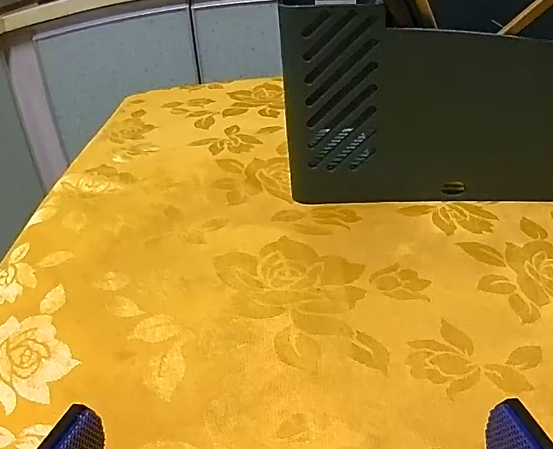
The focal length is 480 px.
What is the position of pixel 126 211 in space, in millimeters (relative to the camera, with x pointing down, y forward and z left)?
(-10, 318, 103)

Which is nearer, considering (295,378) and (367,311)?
(295,378)

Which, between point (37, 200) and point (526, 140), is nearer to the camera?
point (526, 140)

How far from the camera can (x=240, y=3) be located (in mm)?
888

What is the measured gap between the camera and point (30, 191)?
3.443 ft

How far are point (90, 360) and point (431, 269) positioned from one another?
0.596 ft

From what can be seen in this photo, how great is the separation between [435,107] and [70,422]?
0.807 ft

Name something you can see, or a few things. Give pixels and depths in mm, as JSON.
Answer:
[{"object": "yellow flowered tablecloth", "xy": [299, 326], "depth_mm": 220}, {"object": "dark green utensil holder", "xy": [446, 117], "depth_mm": 266}]

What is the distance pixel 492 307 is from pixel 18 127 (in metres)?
1.094

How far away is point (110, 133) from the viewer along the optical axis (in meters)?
0.446

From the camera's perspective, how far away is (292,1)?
0.785 ft

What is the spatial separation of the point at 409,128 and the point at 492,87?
5.7cm

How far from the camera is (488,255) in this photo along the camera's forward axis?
252mm

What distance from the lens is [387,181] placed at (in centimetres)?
29.5

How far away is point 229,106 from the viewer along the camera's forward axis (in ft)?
1.550

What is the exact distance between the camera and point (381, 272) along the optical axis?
0.811 ft

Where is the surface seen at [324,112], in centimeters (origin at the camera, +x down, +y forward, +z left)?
(-6.6, 27.2, -2.8)

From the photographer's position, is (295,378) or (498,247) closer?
(295,378)
